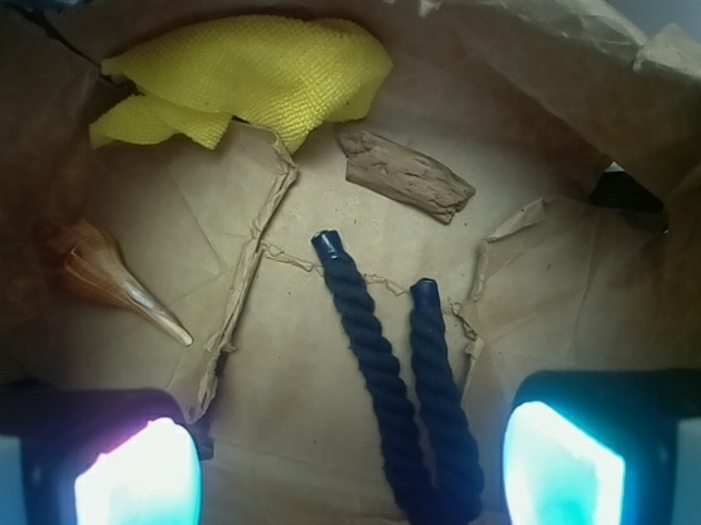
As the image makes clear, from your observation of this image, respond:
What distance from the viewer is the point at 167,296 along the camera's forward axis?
187 mm

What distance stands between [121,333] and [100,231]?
4.8cm

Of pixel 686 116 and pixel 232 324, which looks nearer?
pixel 686 116

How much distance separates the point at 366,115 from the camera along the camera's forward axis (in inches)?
7.37

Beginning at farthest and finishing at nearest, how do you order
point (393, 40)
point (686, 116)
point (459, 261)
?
point (459, 261) → point (393, 40) → point (686, 116)

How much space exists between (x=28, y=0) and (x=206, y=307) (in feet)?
0.43

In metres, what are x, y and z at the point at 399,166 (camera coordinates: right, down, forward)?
(0.021, -0.041, 0.180)

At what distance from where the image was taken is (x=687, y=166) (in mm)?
105

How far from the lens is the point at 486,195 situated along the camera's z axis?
0.19 metres

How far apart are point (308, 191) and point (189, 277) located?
0.07m

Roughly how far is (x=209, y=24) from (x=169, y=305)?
11.9cm

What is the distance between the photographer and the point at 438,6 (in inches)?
4.61

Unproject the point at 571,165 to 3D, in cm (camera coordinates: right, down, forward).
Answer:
(9.5, -4.2, 17.9)

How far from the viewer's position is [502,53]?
0.413 ft

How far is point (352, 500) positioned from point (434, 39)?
7.52 inches

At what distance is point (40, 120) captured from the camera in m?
0.15

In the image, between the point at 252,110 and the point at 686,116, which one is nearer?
the point at 686,116

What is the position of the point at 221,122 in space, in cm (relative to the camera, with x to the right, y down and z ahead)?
(-5.4, -5.9, 17.0)

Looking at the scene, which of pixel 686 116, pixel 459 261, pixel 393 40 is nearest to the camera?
pixel 686 116

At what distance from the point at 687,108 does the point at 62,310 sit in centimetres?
23.9

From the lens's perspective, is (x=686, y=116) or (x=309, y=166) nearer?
(x=686, y=116)

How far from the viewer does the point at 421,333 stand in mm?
179

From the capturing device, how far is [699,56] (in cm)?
9.0
